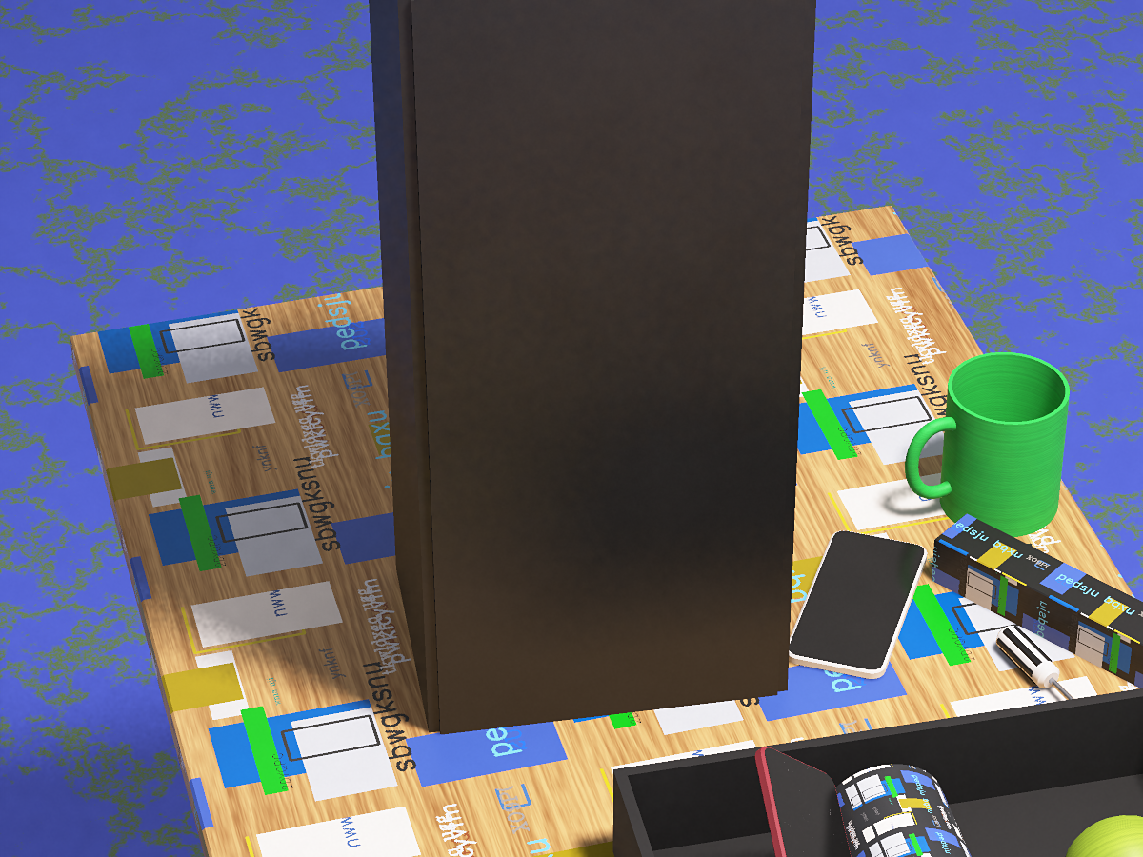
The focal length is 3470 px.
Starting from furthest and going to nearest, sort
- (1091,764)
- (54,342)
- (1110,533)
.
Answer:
(54,342) → (1110,533) → (1091,764)

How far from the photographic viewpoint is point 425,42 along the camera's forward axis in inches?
81.23

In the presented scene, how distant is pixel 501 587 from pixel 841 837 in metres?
0.294

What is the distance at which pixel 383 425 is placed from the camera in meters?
2.681

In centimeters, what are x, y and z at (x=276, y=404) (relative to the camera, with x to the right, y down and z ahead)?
(-23.0, -1.9, 270.3)

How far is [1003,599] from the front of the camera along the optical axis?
2484 millimetres

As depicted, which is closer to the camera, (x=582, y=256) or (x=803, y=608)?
(x=582, y=256)

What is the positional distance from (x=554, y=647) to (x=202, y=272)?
2.147 metres

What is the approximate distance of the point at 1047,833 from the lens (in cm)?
231.4

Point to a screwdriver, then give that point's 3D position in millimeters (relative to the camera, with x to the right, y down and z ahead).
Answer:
(1030, 659), at (322, 162, 2431)

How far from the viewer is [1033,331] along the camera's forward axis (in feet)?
14.179

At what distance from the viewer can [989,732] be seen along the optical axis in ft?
7.559

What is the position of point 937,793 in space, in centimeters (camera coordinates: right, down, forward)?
(23.7, 23.6, 224.0)

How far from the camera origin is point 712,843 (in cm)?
230.8

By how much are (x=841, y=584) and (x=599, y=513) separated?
11.00 inches

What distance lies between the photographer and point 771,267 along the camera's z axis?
2205 millimetres

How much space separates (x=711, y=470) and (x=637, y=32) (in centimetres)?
34.5

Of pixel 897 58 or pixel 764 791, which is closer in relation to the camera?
pixel 764 791
